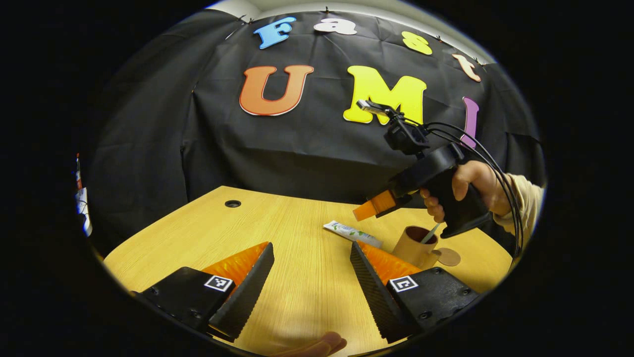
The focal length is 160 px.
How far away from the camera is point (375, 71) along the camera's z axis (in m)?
0.438

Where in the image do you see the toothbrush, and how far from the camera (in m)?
(430, 233), 0.212 m

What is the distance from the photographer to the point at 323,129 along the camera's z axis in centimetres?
53.2

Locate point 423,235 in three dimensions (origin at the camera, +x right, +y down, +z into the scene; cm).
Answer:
(21.0, 11.6, 23.6)

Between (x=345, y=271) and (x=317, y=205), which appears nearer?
(x=345, y=271)

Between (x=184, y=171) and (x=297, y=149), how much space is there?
0.504m

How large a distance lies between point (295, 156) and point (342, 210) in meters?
0.265

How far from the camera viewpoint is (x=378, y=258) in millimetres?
108

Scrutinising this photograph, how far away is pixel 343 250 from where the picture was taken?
0.300 metres

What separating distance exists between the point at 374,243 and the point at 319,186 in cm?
32.3

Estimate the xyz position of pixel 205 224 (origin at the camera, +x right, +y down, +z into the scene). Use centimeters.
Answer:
(-26.1, 11.4, 30.0)

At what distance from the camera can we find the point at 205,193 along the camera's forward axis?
0.594 metres

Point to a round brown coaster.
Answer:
[448,256]

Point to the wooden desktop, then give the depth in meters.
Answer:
(297, 218), 0.420 meters

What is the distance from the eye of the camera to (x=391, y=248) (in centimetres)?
31.1

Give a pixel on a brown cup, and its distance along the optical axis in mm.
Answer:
(415, 246), 197 mm

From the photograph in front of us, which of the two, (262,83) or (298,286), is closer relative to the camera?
(298,286)

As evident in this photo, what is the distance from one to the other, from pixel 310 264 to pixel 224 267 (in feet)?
0.653

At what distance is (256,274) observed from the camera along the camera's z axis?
3.59 inches

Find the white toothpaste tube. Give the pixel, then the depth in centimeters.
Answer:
(352, 233), 36.1 centimeters

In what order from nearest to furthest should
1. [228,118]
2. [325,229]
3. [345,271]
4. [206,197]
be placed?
[345,271] < [325,229] < [206,197] < [228,118]

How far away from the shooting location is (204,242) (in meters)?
0.240
